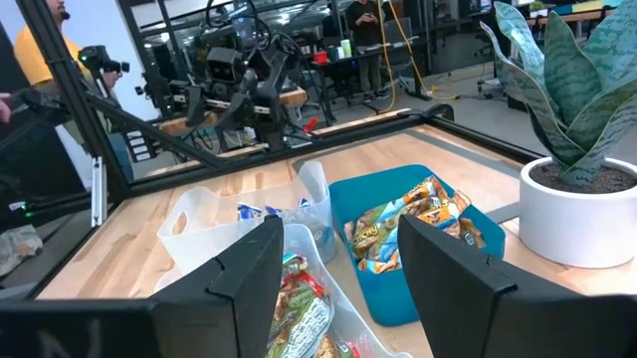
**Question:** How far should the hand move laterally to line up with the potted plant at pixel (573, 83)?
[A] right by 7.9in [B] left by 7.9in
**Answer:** [A]

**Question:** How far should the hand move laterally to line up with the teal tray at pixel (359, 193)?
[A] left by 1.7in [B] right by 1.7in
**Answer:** [B]

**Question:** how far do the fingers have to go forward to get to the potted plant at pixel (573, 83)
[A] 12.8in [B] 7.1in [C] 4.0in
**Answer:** [B]

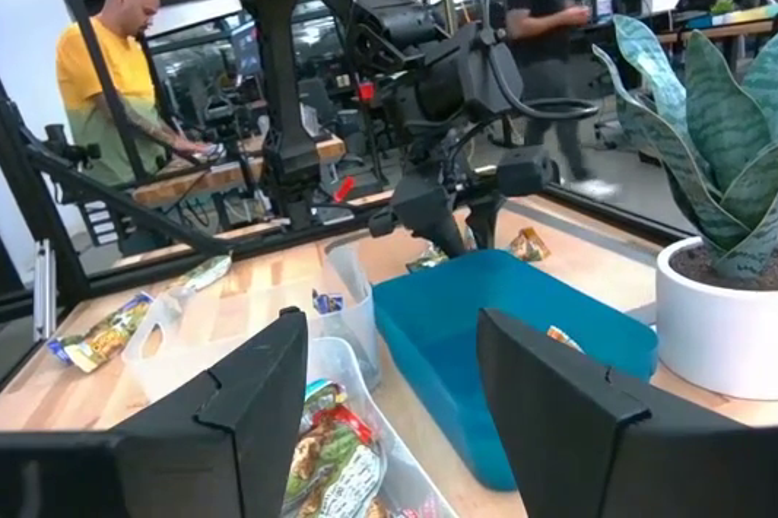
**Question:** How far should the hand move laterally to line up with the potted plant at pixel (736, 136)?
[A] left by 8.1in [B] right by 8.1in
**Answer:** [B]

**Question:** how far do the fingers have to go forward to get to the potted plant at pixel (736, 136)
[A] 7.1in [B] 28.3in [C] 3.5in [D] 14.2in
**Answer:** [A]

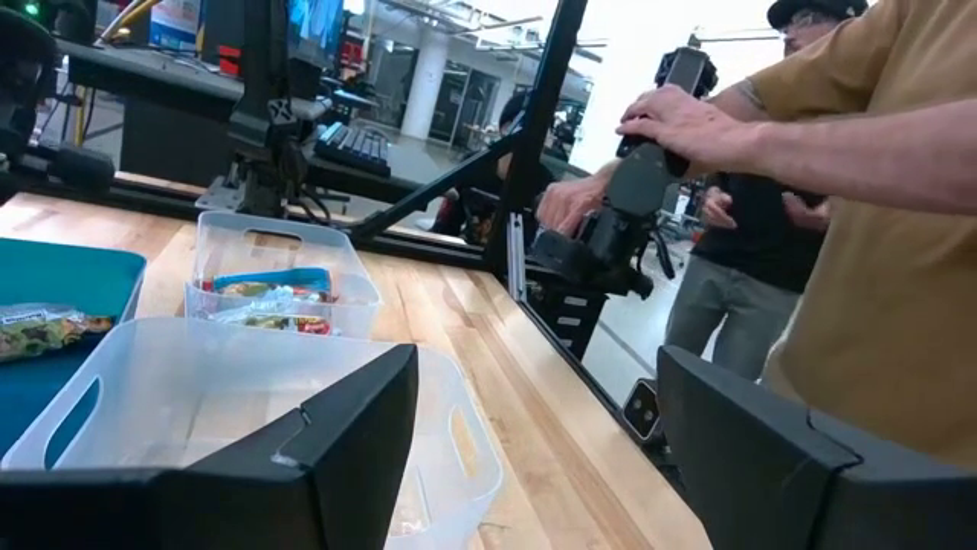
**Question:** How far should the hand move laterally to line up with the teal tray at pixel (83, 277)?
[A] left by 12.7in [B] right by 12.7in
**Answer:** [A]

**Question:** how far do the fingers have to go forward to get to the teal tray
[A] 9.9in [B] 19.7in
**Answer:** [A]

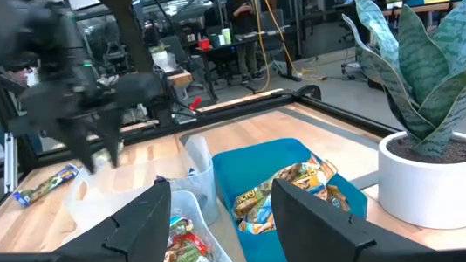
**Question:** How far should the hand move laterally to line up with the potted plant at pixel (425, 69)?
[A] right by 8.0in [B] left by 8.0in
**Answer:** [A]

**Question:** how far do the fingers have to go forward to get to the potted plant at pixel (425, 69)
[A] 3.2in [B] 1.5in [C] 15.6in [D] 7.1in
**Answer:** [D]

